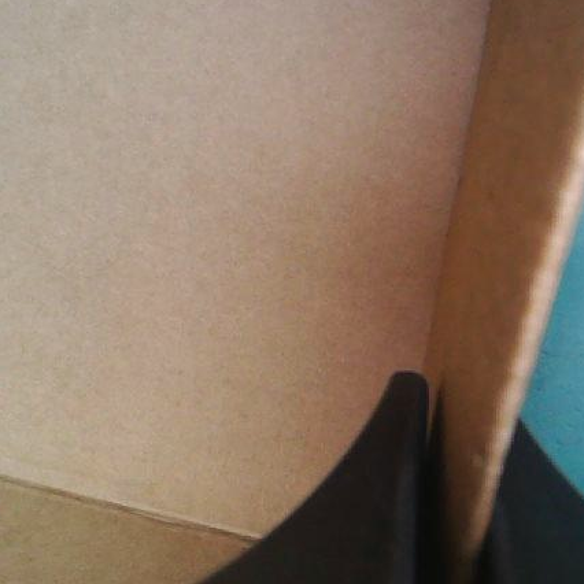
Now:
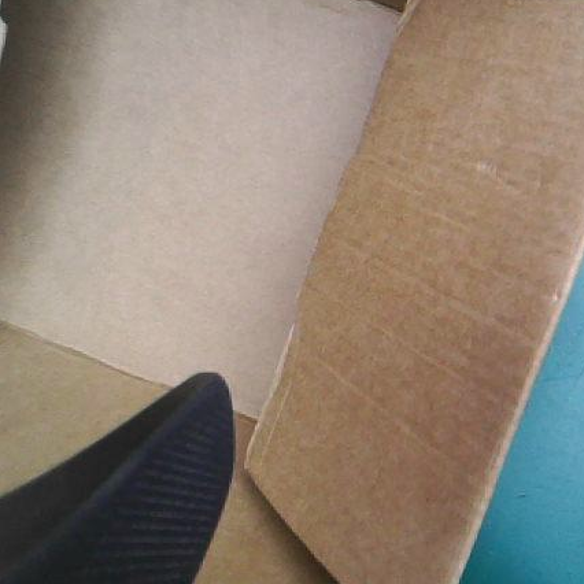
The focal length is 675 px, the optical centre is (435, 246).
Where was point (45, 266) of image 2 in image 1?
out of view
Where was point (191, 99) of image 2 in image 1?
out of view
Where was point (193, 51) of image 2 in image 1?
out of view
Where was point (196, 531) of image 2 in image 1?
on the gripper
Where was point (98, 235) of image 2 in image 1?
out of view
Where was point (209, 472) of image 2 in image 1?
on the gripper
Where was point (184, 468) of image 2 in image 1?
on the gripper
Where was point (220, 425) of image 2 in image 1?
on the gripper
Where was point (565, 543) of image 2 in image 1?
out of view
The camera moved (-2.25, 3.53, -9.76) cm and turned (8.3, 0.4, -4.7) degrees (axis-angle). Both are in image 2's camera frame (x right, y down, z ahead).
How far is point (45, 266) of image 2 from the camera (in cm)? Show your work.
Same point in image 1: out of view, so can't triangulate
Depth by eye ≈ 28.7 cm
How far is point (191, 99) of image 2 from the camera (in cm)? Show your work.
Same point in image 1: out of view, so can't triangulate
Depth by eye ≈ 27.8 cm
